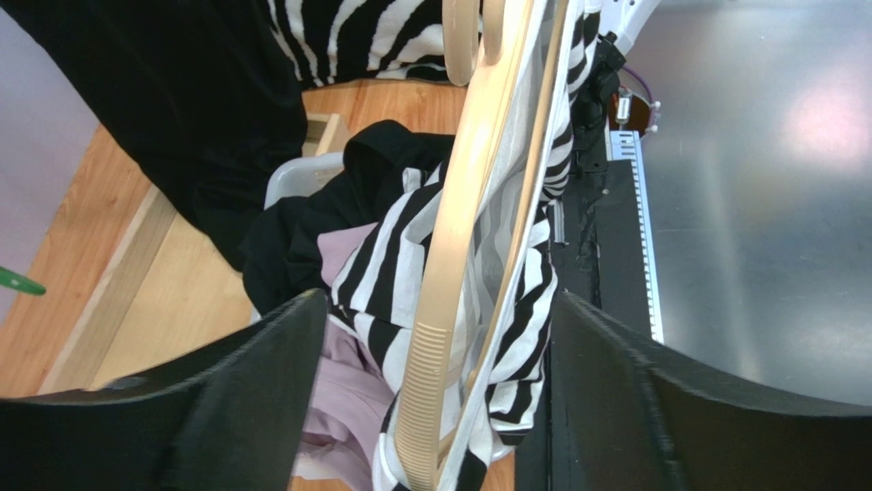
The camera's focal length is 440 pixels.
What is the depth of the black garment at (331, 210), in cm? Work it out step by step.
True size ≈ 23.9 cm
Opposite edges: (250, 298), (407, 129)
Size in the image = √((407 − 250)² + (298 − 129)²) = 231 px
Distance from the camera = focal length × true size / size in the image = 440 × 23.9 / 231 = 45.5 cm
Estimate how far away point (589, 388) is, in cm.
9.0
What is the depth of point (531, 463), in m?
0.473
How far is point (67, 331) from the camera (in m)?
0.591
